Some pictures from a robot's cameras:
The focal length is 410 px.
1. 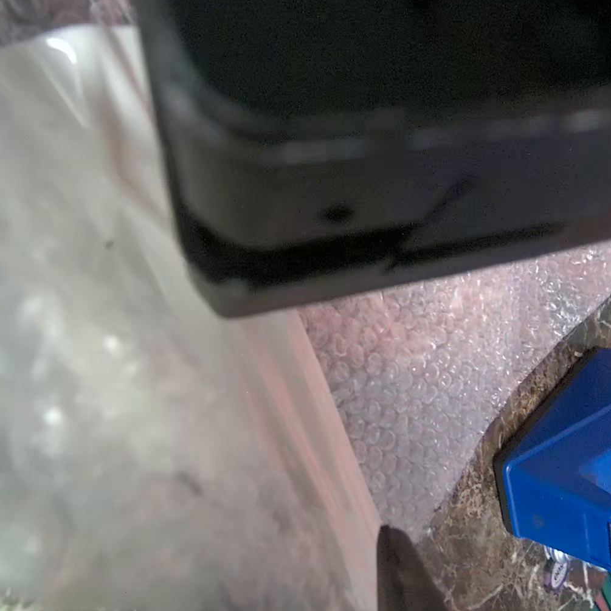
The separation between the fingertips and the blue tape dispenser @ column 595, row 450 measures 22.5 cm.
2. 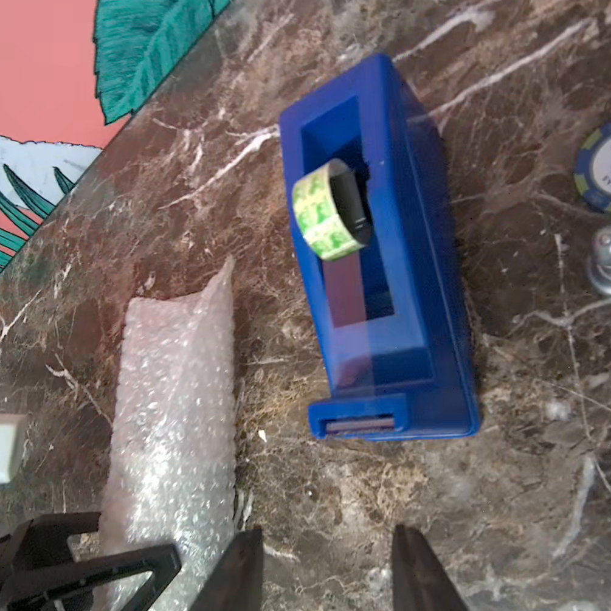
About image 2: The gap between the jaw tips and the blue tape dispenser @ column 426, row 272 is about 11.0 cm.
